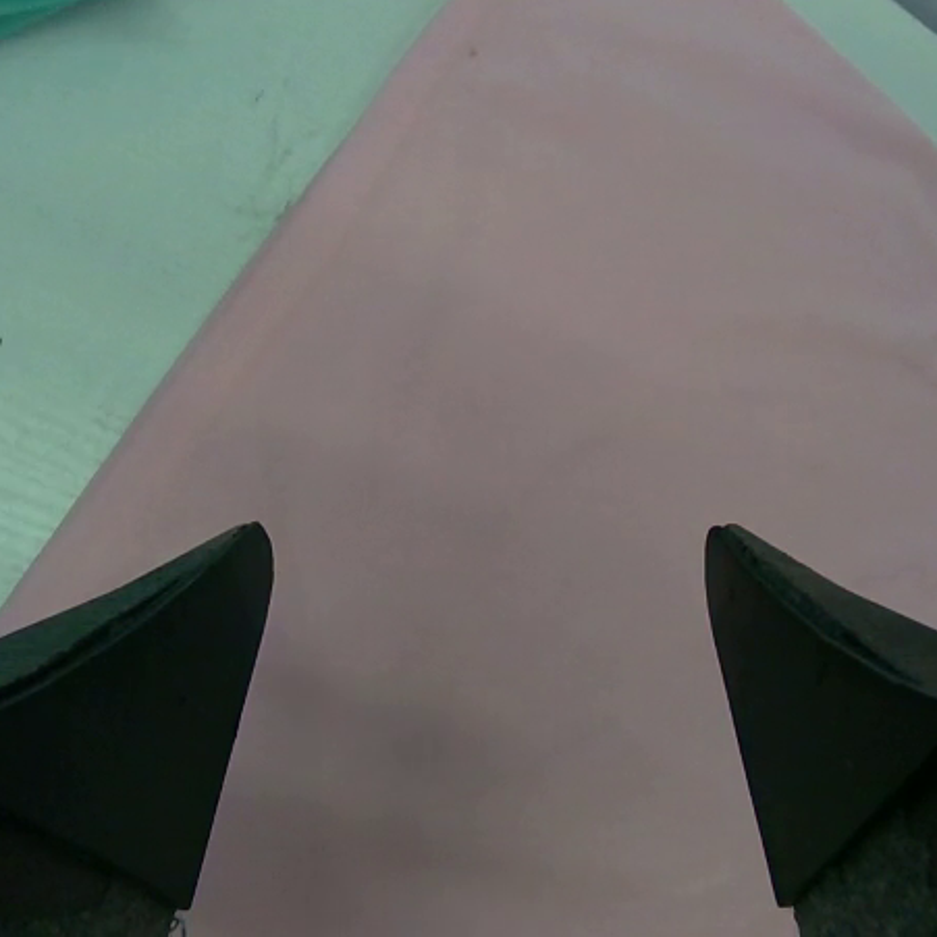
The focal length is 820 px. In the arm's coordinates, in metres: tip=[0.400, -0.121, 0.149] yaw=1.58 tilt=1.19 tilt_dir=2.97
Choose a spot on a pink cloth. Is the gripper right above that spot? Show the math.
Pink cloth: at (630, 281)
Going straight down, the gripper lands at: (340, 595)
Gap right in the image ≈ 0.106 m
Gap up in the image ≈ 0.128 m
Image right, in the arm's axes = (cos(yaw), sin(yaw)) = (cos(1.58), sin(1.58)) = (-0.009, 1.000)
Image up, in the arm's axes = (-sin(yaw), cos(yaw)) = (-1.000, -0.009)
Move = gap right · image right + gap up · image up = 0.106 · (-0.009, 1.000) + 0.128 · (-1.000, -0.009) = (-0.129, 0.105) m
New position = tip + move = (0.400, -0.121) + (-0.129, 0.105) = (0.271, -0.016) m
Length of the move = √((-0.129)² + 0.105²) = 0.166 m
Lined up (within 0.02 m)? 0.166 ≥ 0.02, so no
